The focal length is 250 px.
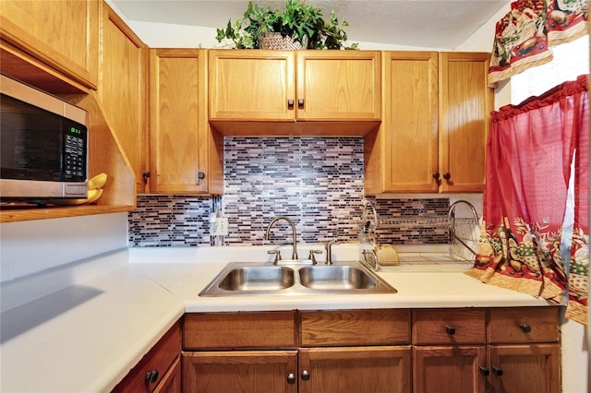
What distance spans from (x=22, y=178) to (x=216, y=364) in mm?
908

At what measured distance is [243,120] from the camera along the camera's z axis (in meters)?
1.36

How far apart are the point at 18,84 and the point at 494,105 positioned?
6.58 feet

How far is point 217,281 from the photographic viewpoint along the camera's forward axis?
124 cm

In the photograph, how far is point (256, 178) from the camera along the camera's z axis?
1.67m

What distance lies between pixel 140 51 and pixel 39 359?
1355mm

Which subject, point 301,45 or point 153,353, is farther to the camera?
point 301,45

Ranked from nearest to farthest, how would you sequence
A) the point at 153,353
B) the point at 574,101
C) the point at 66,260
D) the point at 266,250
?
the point at 153,353
the point at 574,101
the point at 66,260
the point at 266,250

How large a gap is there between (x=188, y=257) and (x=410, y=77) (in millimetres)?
1711

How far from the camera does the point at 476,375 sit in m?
1.04

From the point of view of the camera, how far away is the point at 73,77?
34.5 inches

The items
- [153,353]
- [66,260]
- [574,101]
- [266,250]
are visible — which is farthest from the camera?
[266,250]

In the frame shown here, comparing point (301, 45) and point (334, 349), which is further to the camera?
point (301, 45)

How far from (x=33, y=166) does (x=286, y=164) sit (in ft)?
3.97

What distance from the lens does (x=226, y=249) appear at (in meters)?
1.61

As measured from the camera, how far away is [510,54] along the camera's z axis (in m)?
1.26

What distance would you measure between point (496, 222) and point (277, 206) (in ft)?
4.01

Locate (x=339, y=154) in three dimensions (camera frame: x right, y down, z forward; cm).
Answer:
(30, -29, 169)

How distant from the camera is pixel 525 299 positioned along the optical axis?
1038 mm

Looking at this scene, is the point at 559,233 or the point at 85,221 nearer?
the point at 559,233

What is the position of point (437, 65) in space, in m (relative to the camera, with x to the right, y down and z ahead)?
(0.79, -0.73, 1.39)

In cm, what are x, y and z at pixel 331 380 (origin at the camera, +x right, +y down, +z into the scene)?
(15, 76, 103)

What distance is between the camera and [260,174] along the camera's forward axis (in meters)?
1.68
